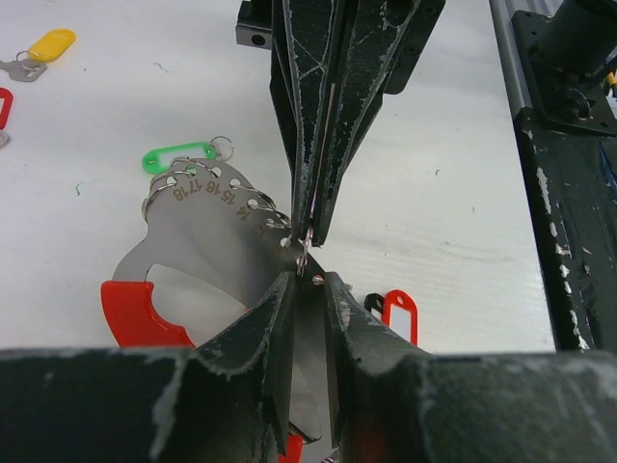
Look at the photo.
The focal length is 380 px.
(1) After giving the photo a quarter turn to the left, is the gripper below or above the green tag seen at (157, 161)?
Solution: Above.
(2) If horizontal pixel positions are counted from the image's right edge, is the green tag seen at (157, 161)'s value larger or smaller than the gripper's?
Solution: Larger.
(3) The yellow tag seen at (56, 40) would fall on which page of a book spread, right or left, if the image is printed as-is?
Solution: Left.
